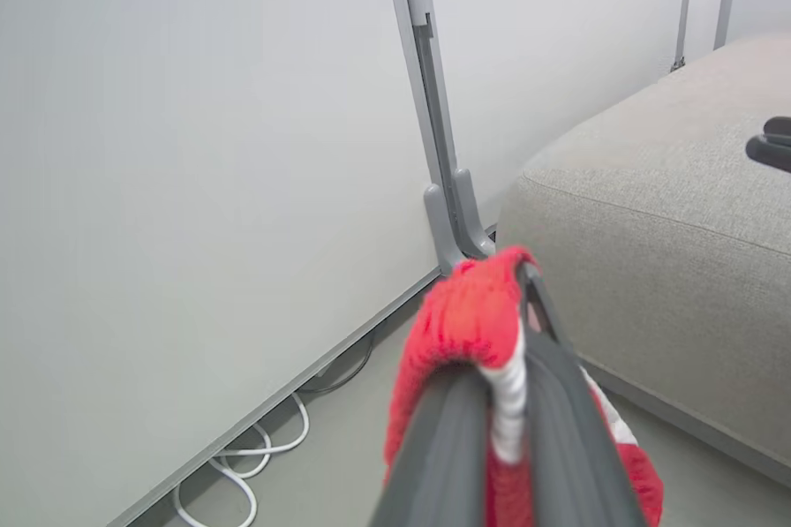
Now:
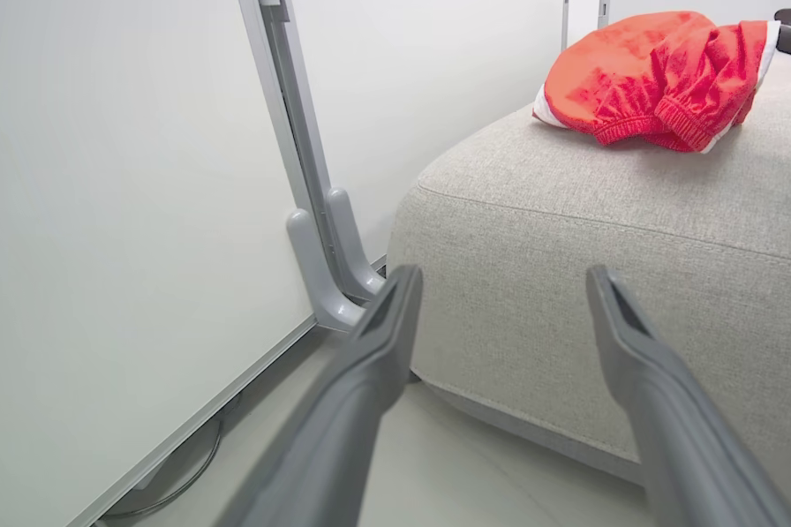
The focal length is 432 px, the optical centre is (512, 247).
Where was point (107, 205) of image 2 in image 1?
[313, 180]
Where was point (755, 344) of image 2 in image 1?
[768, 324]
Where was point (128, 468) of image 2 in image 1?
[315, 360]
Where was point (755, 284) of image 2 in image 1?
[773, 277]
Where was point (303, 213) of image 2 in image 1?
[436, 187]
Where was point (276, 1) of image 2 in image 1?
[424, 21]
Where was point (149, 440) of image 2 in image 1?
[329, 343]
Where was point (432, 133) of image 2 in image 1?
[542, 117]
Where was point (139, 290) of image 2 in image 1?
[329, 240]
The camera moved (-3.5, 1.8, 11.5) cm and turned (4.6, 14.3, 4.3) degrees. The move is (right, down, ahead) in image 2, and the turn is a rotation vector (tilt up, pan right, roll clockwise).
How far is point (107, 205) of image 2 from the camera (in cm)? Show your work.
Match in image 1: (313, 180)
Lens distortion: too large to triangulate
Depth ≈ 38.1 cm
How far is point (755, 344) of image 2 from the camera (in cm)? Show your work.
Match in image 1: (768, 324)
Lens distortion: small
With the camera's turn undone = (768, 324) rotated by (-4.6, -14.3, -4.3) degrees = (647, 336)
Parallax in x = 647 - 755 = -108 px
Pixels from centre = 647 - 512 = 135 px
Depth = (focal length × move right - pixels from centre × move ahead) / parallax = (432 × (-3.5) - 135 × 11.5) / (-108) = (-1512 - 1552.5) / (-108) = -3064.5 / (-108) = 28.4 cm
